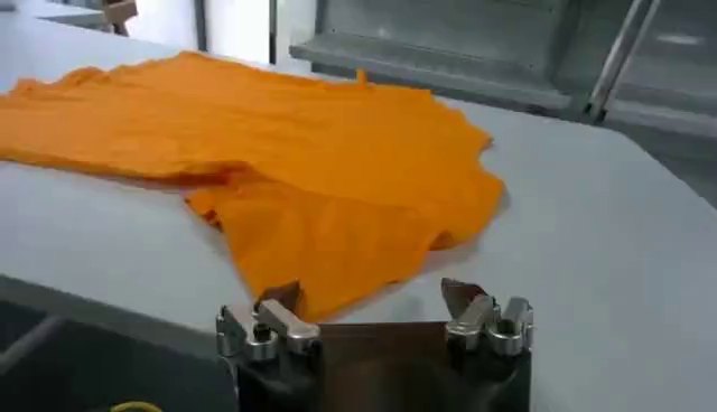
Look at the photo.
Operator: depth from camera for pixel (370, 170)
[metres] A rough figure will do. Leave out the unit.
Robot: 0.37
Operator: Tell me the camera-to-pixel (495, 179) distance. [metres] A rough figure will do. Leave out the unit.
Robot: 0.39
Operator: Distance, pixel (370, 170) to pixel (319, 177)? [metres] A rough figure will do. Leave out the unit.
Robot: 0.05
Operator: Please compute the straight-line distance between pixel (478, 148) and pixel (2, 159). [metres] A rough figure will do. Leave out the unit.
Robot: 0.47
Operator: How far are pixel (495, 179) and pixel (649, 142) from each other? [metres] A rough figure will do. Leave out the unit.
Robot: 1.41
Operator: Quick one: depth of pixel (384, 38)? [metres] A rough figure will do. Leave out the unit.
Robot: 1.48
